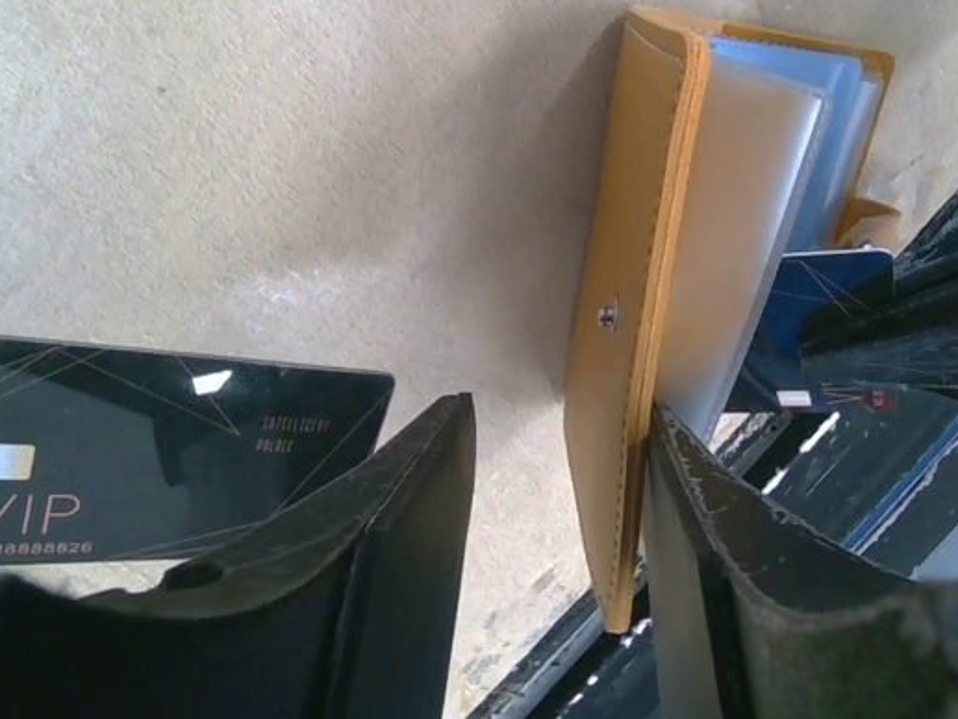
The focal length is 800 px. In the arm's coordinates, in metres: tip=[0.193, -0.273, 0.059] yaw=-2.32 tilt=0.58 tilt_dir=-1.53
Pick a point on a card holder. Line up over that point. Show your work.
Card holder: at (668, 56)
Where the gripper would land: (469, 299)
Gap right in the image ≈ 0.025 m
Gap up in the image ≈ 0.063 m
Image right, in the arm's axes = (cos(yaw), sin(yaw)) = (cos(-2.32), sin(-2.32)) = (-0.681, -0.732)
Image up, in the arm's axes = (-sin(yaw), cos(yaw)) = (0.732, -0.681)
Move = gap right × image right + gap up × image up = 0.025 × (-0.681, -0.732) + 0.063 × (0.732, -0.681) = (0.029, -0.061) m
Goal = tip + move = (0.193, -0.273) + (0.029, -0.061) = (0.222, -0.334) m
Distance to move = √(0.029² + (-0.061)²) = 0.068 m
Lined up already (within 0.02 m)? 0.068 ≥ 0.02, so no
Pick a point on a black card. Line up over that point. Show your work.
Black card: at (117, 451)
Where the gripper would land: (469, 299)
Gap right in the image ≈ -0.079 m
Gap up in the image ≈ -0.020 m
Image right, in the arm's axes = (cos(yaw), sin(yaw)) = (cos(-2.32), sin(-2.32)) = (-0.681, -0.732)
Image up, in the arm's axes = (-sin(yaw), cos(yaw)) = (0.732, -0.681)
Move = gap right × image right + gap up × image up = -0.079 × (-0.681, -0.732) + (-0.020) × (0.732, -0.681) = (0.039, 0.071) m
Goal = tip + move = (0.193, -0.273) + (0.039, 0.071) = (0.232, -0.202) m
Distance to move = √(0.039² + 0.071²) = 0.081 m
Lined up already (within 0.02 m)? 0.081 ≥ 0.02, so no
